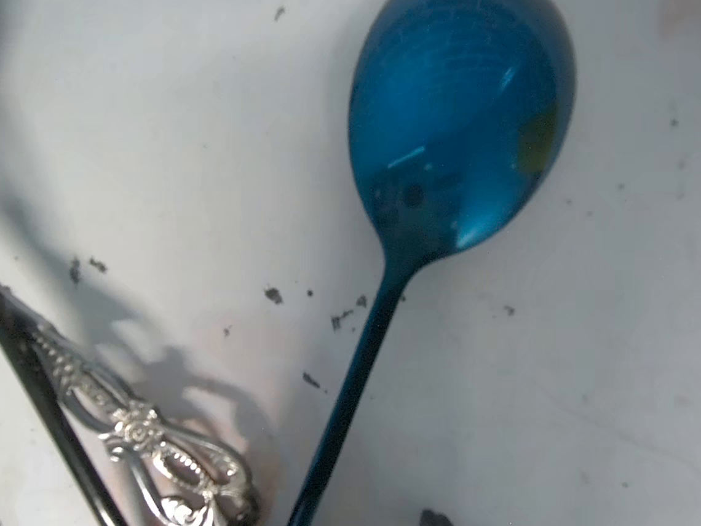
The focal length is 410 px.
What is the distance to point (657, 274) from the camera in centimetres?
9.1

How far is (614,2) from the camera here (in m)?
0.088

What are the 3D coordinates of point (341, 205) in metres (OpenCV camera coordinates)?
(-0.002, -0.011, 0.092)

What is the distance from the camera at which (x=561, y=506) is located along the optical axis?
3.70 inches

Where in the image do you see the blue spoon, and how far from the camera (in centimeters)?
(458,107), 7.4 centimeters

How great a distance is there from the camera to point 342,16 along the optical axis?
0.089 m

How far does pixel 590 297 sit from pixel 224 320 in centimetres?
8.0

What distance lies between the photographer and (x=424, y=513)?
91mm

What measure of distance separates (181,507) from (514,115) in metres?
0.109

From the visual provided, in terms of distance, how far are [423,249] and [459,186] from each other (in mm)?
12

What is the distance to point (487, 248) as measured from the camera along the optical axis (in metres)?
0.091

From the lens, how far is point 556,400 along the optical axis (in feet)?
0.304

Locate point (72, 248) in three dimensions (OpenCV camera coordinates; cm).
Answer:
(-6.6, -0.3, 9.4)

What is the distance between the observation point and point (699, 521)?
0.093 metres

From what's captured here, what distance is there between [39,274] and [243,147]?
0.189ft
